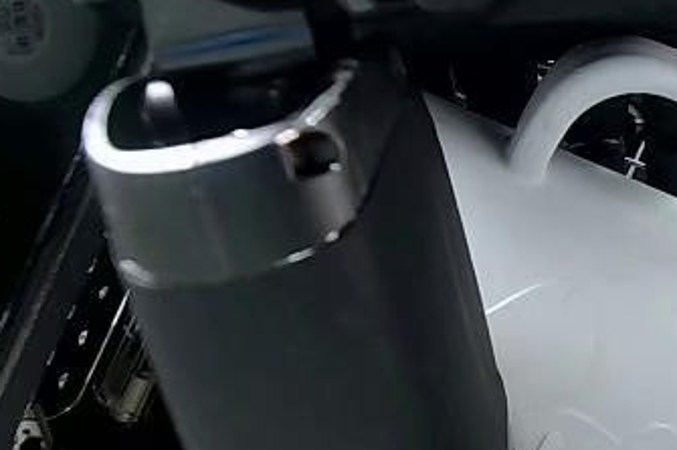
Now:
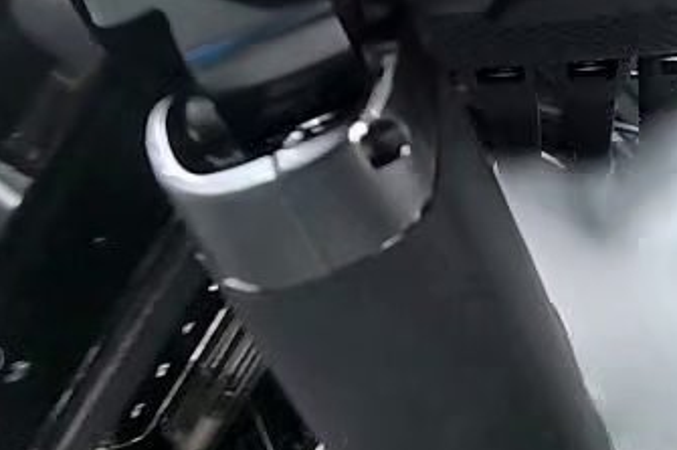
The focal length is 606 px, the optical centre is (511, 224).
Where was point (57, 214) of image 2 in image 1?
out of view
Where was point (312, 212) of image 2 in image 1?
moved
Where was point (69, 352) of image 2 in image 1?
out of view
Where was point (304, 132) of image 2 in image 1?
moved
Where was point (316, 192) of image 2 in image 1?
moved
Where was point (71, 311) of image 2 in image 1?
out of view
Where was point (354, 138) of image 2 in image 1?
moved
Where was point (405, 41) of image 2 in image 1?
on the gripper
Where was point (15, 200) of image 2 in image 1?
out of view
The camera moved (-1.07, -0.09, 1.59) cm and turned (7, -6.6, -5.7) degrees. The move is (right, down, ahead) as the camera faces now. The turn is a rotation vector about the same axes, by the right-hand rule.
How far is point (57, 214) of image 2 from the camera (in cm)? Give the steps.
In image 1: out of view, so can't triangulate
Depth by eye ≈ 17.9 cm
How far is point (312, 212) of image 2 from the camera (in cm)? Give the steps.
In image 1: it moved, so can't triangulate
Depth by eye ≈ 6.0 cm
